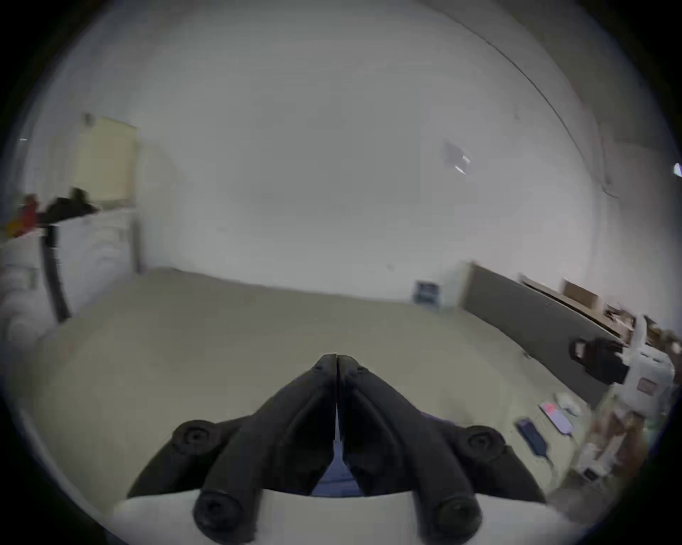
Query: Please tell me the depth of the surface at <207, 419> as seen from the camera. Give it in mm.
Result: 274 mm
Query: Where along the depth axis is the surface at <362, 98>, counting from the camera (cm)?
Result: 82.3 cm
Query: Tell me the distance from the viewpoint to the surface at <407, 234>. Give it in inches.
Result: 44.0 in
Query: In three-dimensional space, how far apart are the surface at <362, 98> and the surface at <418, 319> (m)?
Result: 1.227 m
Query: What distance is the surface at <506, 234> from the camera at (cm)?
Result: 125.3 cm
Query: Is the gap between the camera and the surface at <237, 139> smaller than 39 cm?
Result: No
